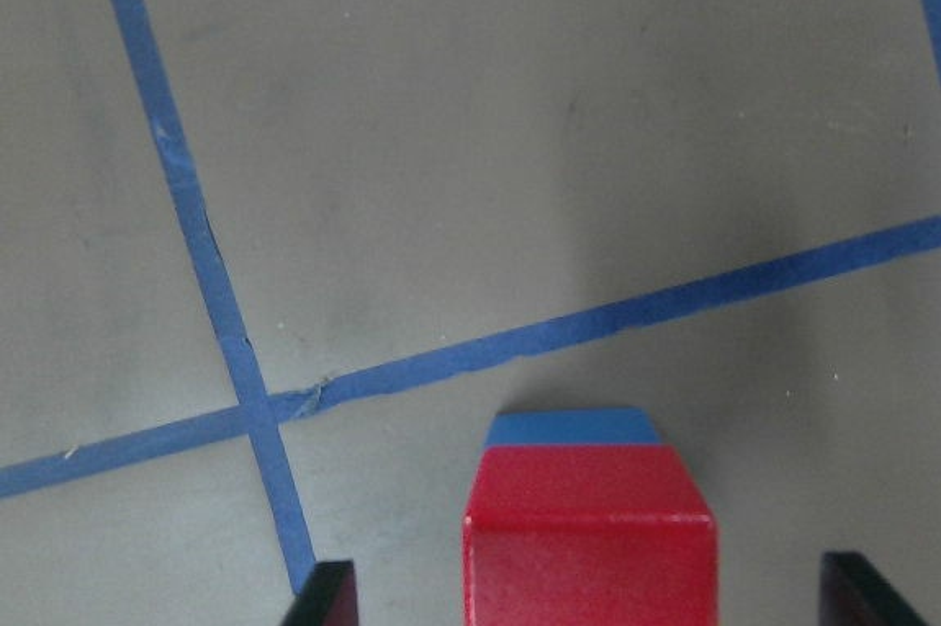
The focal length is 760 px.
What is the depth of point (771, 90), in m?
0.23
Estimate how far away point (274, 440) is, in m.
0.25
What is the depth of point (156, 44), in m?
0.23
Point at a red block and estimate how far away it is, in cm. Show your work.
Position in the image: (591, 540)
Endpoints: (463, 567), (715, 567)
Size in pixels = 715 − 463 = 252 px
Physical size ≈ 4.8 cm
Distance from the camera = focal length × physical size ÷ size in pixels = 760 × 4.8 ÷ 252 = 14.5 cm
